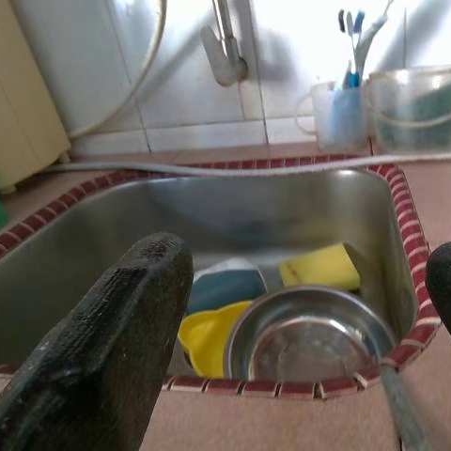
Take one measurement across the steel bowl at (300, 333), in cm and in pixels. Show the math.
True size ≈ 13.8 cm
Edges: (231, 333), (392, 333)
Apparent size = 392 - 231 = 161 px
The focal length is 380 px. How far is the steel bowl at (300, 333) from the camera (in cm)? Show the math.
Depth = focal length × true size / apparent size = 380 × 13.8 / 161 = 32.6 cm
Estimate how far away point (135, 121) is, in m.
0.562
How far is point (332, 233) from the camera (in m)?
0.499
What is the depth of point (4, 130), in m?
0.449
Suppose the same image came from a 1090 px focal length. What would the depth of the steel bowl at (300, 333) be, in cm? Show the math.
Depth = focal length × true size / apparent size = 1090 × 13.8 / 161 = 93.4 cm
